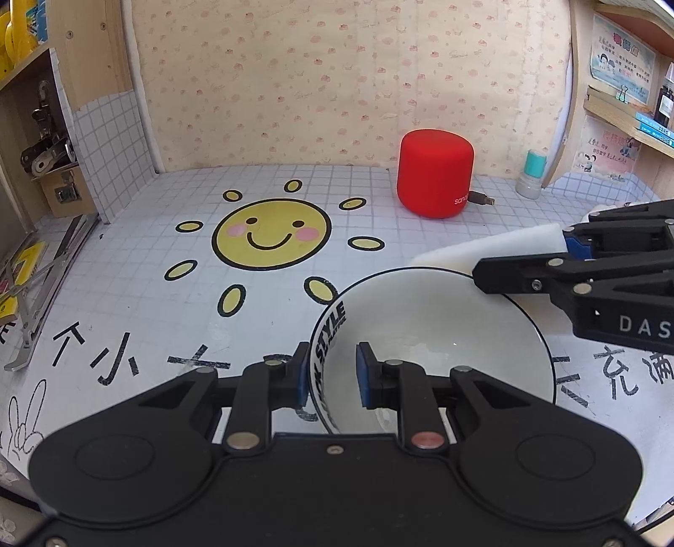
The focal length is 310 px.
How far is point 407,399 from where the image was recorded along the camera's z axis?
0.257 feet

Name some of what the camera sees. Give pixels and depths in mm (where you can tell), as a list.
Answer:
- red cylindrical speaker (436, 173): 276 mm
- sponge (485, 253): 154 mm
- white bowl (442, 337): 168 mm
- metal folding stand (30, 295)
- teal-capped bottle (533, 177): 340 mm
- sun sticker (272, 234): 301 mm

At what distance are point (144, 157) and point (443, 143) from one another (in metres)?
0.414

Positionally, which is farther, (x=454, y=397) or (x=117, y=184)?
(x=117, y=184)

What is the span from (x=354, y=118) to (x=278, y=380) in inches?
14.27

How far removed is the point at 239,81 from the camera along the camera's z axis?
333 mm

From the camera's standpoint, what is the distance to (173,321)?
0.729 ft

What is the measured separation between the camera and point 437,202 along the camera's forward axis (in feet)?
0.977

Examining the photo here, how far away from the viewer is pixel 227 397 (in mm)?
86

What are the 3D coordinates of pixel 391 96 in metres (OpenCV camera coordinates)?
(0.071, -0.221, 0.339)

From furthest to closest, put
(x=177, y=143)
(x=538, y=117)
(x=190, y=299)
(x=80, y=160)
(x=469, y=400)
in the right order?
(x=177, y=143)
(x=538, y=117)
(x=80, y=160)
(x=190, y=299)
(x=469, y=400)

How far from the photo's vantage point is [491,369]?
0.145 m

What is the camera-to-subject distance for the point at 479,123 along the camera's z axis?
0.349 m

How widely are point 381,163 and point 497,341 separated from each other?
324 millimetres

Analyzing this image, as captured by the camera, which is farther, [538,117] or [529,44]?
[538,117]

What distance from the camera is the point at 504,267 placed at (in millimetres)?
136

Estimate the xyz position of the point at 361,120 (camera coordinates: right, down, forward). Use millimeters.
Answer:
(35, -200, 369)

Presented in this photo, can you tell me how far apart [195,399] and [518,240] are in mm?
157
